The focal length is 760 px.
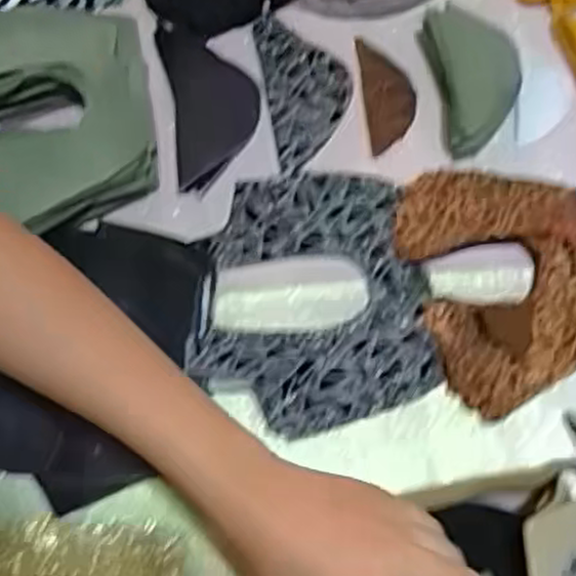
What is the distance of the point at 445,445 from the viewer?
1.788ft

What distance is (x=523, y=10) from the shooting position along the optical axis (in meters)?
0.675

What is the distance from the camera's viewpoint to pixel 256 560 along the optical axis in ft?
1.161

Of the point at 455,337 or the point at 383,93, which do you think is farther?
the point at 383,93

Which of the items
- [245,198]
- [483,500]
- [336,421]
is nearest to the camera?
[483,500]

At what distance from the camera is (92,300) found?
389 millimetres

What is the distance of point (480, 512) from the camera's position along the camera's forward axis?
1.598 feet

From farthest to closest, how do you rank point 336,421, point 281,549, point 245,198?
1. point 245,198
2. point 336,421
3. point 281,549

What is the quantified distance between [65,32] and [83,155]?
10.8 cm

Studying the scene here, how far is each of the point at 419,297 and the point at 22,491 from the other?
12.39 inches

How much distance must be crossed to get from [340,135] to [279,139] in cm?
4.9

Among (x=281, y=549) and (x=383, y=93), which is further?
(x=383, y=93)

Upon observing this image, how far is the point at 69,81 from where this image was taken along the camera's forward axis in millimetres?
573

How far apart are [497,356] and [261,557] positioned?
0.259 meters

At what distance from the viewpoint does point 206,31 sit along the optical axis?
62.5 centimetres

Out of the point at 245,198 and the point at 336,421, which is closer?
the point at 336,421

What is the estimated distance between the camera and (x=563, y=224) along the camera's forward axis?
568 millimetres

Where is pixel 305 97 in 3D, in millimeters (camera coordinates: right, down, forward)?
(14, -155, 625)

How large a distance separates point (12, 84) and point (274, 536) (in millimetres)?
397

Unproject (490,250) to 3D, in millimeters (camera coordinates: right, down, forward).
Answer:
(156, -29, 596)

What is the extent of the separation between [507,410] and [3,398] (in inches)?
14.21

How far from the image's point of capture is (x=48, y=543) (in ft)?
1.648

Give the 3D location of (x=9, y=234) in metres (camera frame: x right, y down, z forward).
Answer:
(-0.142, -0.027, 0.381)
